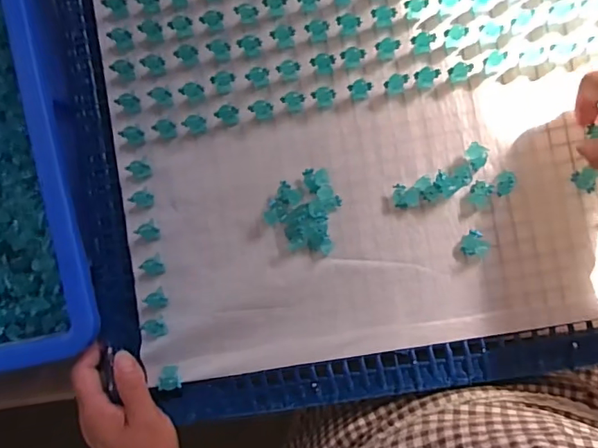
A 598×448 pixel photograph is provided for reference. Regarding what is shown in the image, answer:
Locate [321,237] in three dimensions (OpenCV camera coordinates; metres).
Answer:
(0.017, 0.010, 0.367)

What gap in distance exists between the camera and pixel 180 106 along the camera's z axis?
1.326ft

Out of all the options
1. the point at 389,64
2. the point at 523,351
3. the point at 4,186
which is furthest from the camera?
the point at 4,186

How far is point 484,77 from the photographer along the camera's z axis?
373 millimetres

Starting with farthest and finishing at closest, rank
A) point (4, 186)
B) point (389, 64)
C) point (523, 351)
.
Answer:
point (4, 186)
point (389, 64)
point (523, 351)

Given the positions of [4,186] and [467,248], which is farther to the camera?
[4,186]

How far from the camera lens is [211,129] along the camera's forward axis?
15.63 inches

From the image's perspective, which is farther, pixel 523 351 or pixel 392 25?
pixel 392 25

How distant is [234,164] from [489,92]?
200 millimetres

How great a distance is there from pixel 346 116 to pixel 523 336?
0.207 meters

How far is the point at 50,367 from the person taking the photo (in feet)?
1.579

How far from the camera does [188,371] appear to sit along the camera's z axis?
384mm

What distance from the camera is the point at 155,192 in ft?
1.306

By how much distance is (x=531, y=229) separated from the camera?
355 mm

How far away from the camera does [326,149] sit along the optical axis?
38.2 centimetres

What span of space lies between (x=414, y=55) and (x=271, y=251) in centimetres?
18.5

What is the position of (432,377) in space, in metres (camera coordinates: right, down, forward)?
(0.098, 0.112, 0.359)

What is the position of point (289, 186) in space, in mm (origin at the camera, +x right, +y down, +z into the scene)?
(-7, -28, 376)

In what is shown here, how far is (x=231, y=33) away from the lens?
40.1cm

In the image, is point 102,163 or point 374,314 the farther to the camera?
point 102,163

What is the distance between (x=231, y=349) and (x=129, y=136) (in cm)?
18.0

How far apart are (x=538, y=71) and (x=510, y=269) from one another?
0.488ft

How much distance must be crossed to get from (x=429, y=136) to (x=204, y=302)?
213 millimetres
